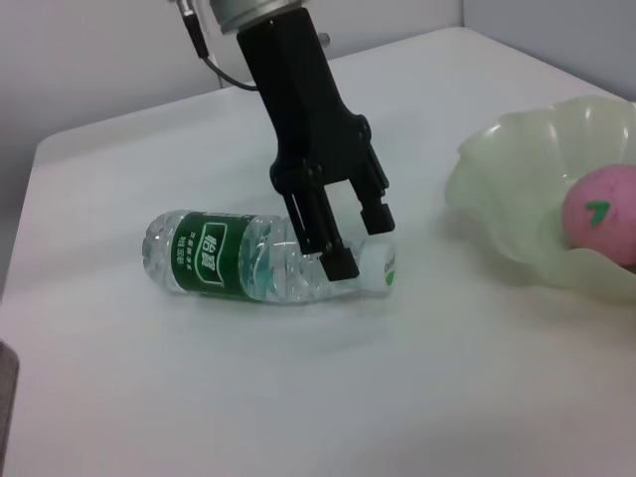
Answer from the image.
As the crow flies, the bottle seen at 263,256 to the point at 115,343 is 12.4 centimeters.
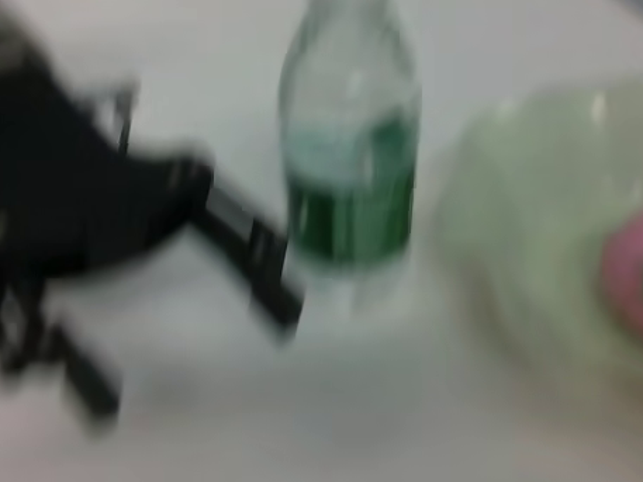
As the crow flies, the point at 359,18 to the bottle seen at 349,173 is 6.2 centimeters.
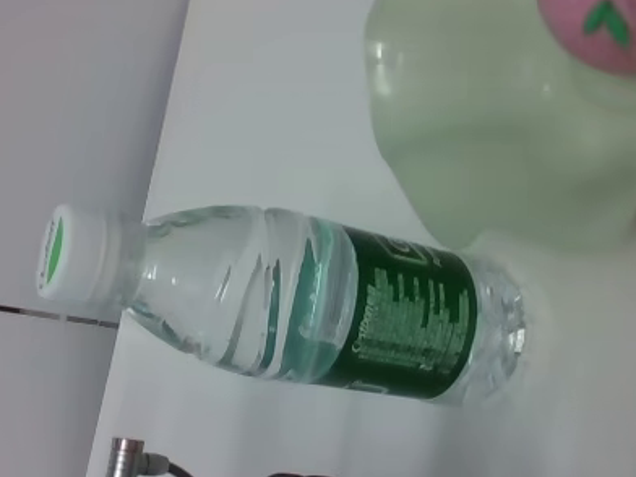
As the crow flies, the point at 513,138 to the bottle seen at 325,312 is 10.8 centimeters.
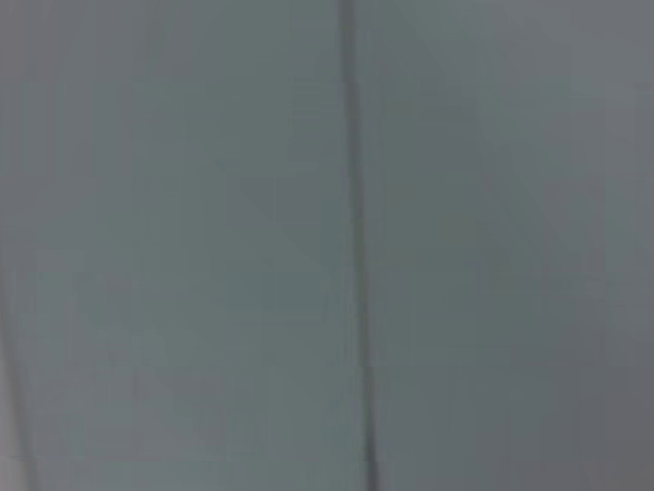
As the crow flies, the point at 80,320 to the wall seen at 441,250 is 34.9 centimeters.
